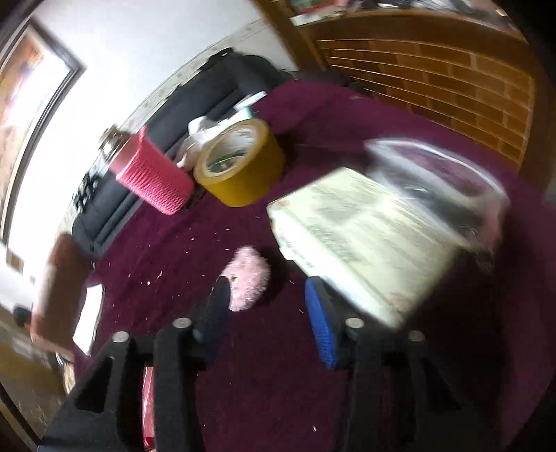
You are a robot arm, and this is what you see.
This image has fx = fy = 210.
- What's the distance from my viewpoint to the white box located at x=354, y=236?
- 11.1 centimeters
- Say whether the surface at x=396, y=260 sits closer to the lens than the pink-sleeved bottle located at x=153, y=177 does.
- yes
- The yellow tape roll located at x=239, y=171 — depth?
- 23.1 centimeters
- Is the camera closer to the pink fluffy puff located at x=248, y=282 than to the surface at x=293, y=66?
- yes
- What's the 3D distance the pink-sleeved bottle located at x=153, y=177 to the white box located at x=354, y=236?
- 29.9 centimeters
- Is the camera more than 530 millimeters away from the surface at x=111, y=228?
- yes
